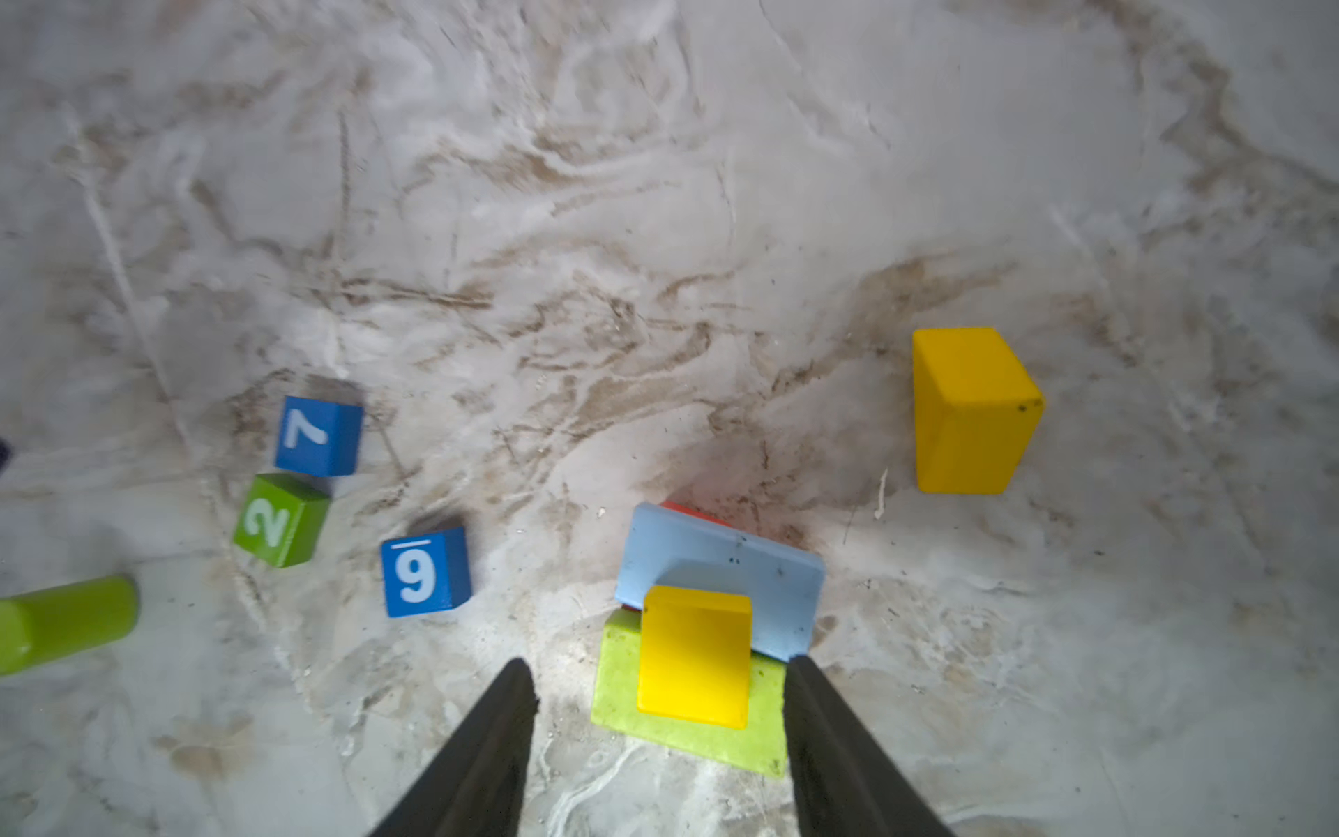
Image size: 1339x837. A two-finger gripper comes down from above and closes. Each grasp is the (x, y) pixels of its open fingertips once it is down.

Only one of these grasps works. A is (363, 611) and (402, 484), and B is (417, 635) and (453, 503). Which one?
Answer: B

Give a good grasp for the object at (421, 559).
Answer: [[356, 554], [517, 585]]

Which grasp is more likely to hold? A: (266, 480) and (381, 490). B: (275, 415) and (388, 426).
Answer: B

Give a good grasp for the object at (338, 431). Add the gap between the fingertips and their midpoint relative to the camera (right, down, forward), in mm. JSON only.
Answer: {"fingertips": [[273, 432], [383, 448]], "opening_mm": 59, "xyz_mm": [-154, 11, 217]}

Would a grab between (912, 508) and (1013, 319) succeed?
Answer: No

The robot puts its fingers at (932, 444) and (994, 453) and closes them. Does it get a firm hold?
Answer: No

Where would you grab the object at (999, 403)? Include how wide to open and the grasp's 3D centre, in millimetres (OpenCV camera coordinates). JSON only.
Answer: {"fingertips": [[856, 414], [1076, 414]], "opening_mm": 73, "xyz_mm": [110, 0, 170]}

